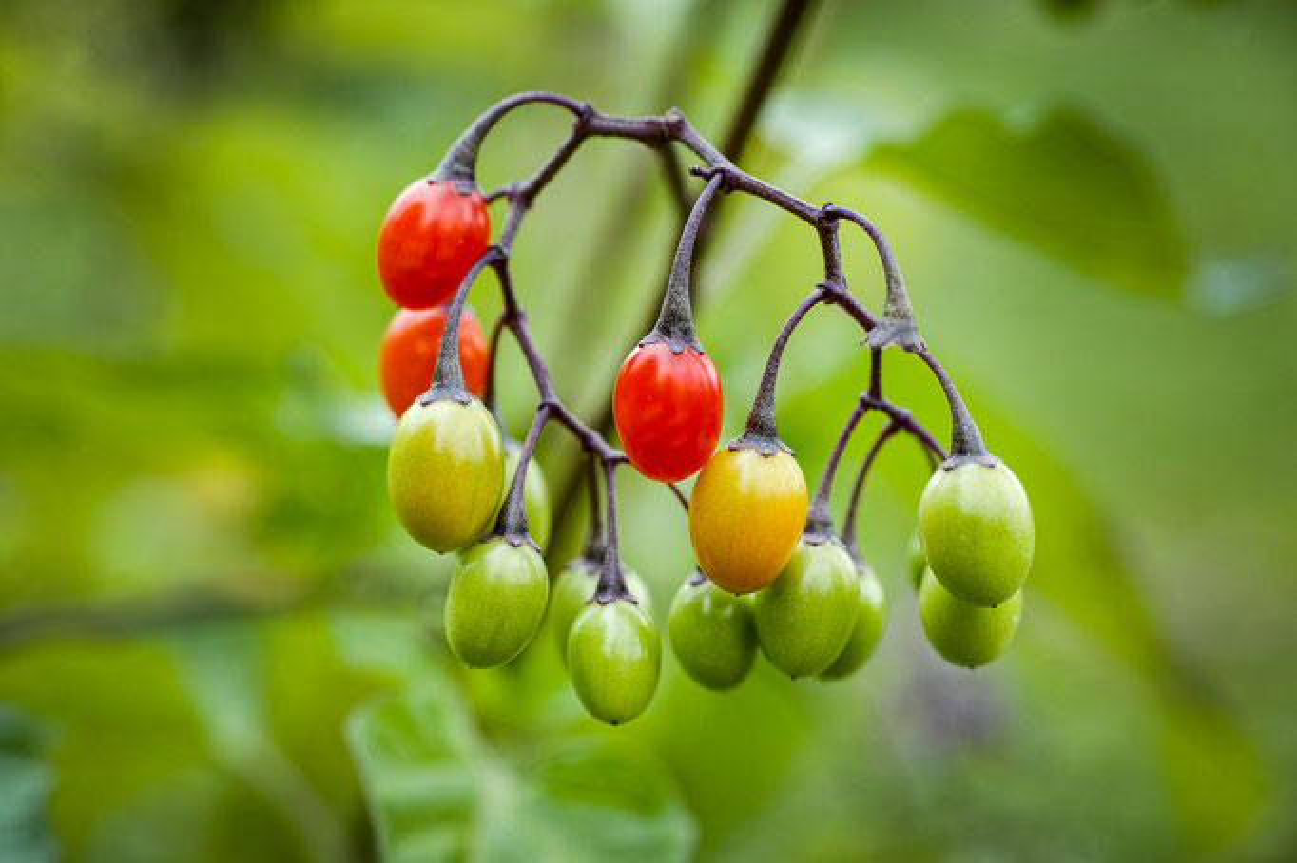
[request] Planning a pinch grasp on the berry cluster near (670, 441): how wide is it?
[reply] For the berry cluster near (670, 441), the width is 3.8 cm.
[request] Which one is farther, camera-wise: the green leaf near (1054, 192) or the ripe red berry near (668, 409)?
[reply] Looking at the green leaf near (1054, 192) and the ripe red berry near (668, 409), the one further back is the green leaf.
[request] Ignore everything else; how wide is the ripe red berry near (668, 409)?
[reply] The real width of the ripe red berry near (668, 409) is roughly 0.8 cm.
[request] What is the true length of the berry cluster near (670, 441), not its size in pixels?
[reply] In real life, the berry cluster near (670, 441) is about 5.3 cm long.
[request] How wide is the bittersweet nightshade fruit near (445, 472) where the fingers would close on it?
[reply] The width across the bittersweet nightshade fruit near (445, 472) works out to 0.8 cm.
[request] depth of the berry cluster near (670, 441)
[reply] Relative to the camera, the berry cluster near (670, 441) sits at a depth of 11.4 cm.
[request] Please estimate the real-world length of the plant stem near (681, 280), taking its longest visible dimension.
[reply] The actual length of the plant stem near (681, 280) is close to 1.3 cm.
